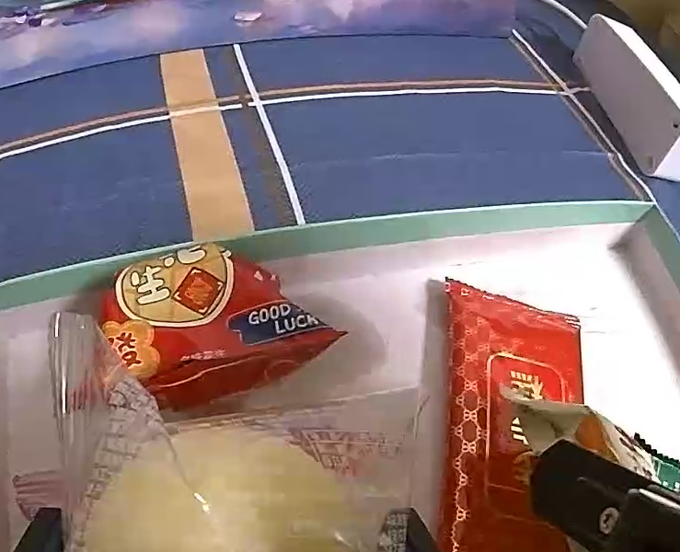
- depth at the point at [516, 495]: 16 centimetres
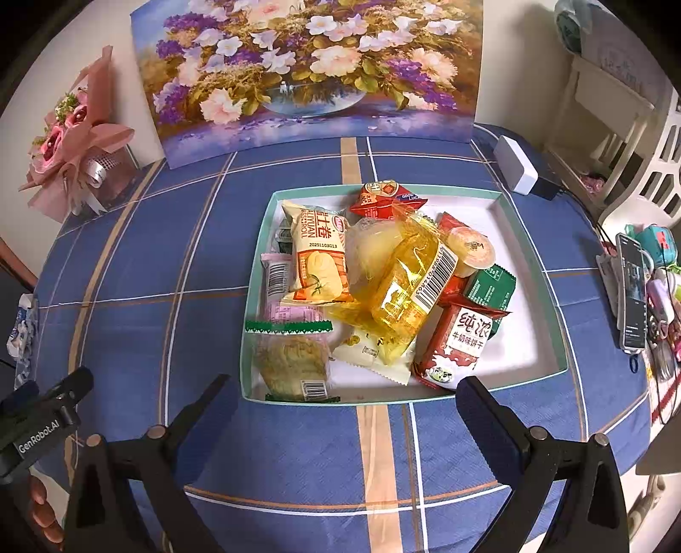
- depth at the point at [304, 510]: 16 centimetres
